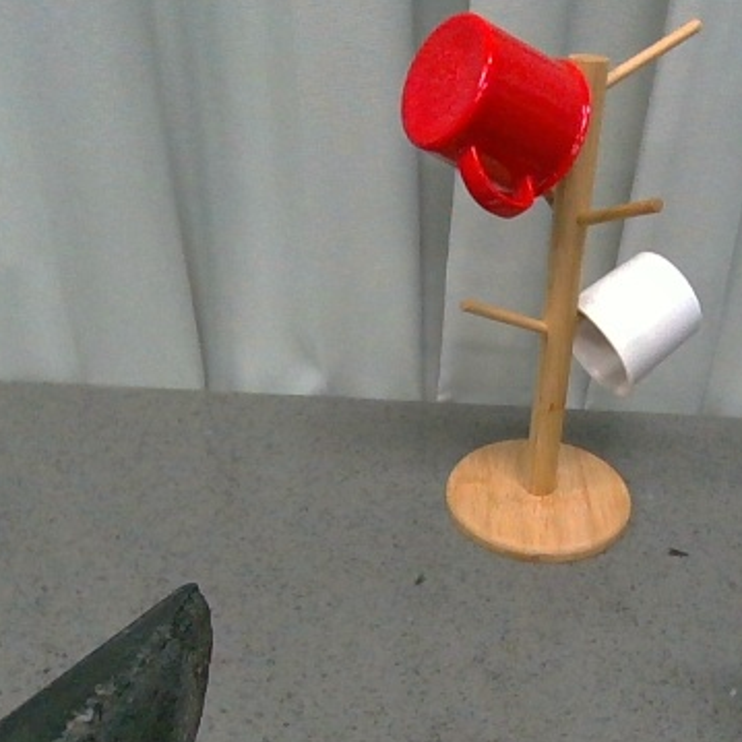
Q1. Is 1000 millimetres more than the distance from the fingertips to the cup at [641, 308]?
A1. yes

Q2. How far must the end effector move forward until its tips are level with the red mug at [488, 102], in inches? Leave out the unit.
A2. 13.0

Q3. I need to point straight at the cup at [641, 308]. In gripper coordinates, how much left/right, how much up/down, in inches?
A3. right by 3.7, then down by 4.0

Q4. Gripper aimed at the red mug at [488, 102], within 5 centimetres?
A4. yes

